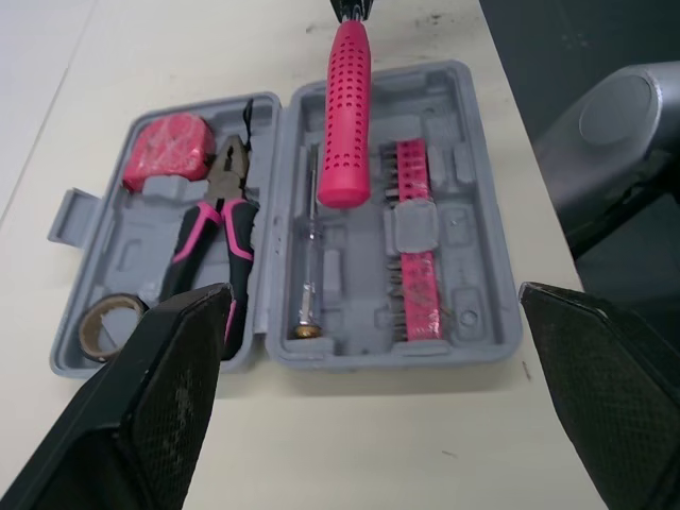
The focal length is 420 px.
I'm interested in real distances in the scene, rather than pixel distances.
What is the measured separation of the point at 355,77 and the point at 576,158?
0.811 feet

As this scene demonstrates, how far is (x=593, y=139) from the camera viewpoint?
33.7 cm

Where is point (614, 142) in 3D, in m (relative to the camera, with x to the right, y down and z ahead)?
(0.214, -0.089, 0.323)

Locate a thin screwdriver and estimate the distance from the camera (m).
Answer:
[311, 266], 0.229 m

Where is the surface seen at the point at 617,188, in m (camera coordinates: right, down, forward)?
(0.229, -0.056, 0.341)

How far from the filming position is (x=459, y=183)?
234 millimetres

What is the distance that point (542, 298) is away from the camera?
9.1 cm

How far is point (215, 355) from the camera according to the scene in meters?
0.089

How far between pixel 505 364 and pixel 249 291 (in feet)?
0.441

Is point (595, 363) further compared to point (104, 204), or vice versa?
point (104, 204)

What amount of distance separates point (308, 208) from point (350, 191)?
71 mm

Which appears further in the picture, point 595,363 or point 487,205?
point 487,205

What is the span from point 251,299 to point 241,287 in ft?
0.033

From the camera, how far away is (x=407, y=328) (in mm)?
201

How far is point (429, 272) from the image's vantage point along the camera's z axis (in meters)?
0.210

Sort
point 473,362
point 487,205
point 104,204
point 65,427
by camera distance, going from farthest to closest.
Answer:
point 104,204 > point 487,205 > point 473,362 > point 65,427

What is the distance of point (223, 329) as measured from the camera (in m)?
0.096

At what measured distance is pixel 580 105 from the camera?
35.5 cm
